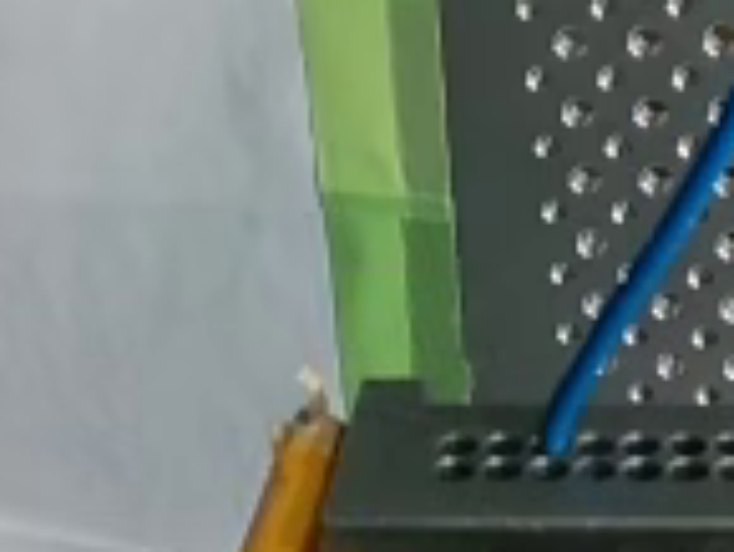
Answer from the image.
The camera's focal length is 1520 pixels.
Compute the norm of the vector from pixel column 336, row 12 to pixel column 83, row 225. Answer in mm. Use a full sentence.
The segment joining pixel column 336, row 12 and pixel column 83, row 225 has a length of 124 mm.
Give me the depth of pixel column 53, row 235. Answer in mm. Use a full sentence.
The camera sees pixel column 53, row 235 at a depth of 503 mm.
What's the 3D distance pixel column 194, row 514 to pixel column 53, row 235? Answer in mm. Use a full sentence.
The segment joining pixel column 194, row 514 and pixel column 53, row 235 has a length of 111 mm.
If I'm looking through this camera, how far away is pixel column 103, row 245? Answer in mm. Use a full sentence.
The distance between the lens and pixel column 103, row 245 is 496 mm.
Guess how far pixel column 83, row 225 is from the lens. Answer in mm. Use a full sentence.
Measured from the camera, pixel column 83, row 225 is 495 mm away.
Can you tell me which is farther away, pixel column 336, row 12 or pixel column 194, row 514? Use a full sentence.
Of pixel column 336, row 12 and pixel column 194, row 514, the camera is farther from pixel column 194, row 514.
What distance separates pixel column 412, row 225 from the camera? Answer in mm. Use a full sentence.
The z-distance from the camera to pixel column 412, row 225 is 444 mm.
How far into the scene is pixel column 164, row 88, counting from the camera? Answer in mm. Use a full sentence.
The image puts pixel column 164, row 88 at a depth of 453 mm.
